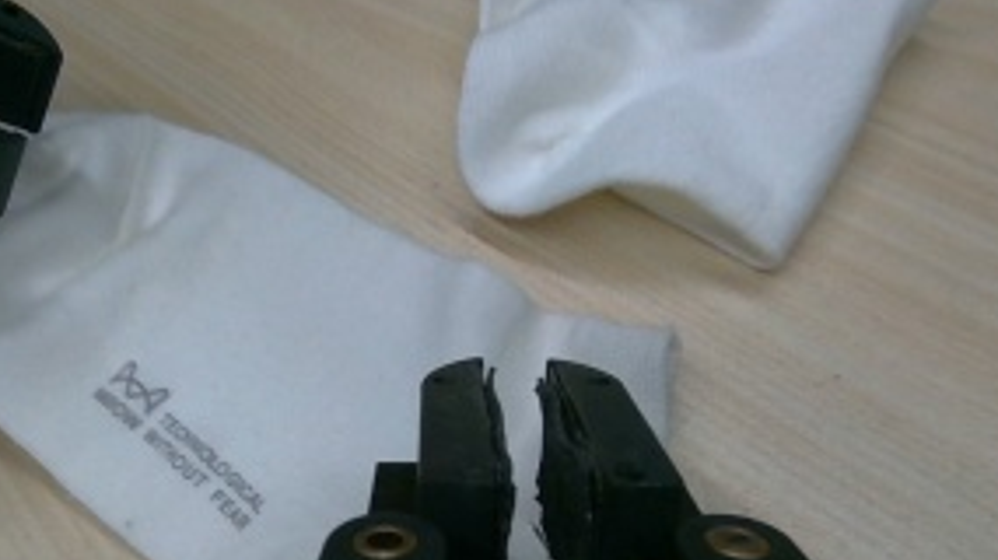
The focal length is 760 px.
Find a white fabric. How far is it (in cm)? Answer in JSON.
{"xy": [674, 75], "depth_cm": 16.0}
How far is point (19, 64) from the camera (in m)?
0.148
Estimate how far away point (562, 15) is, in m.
0.160
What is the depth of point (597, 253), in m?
0.156
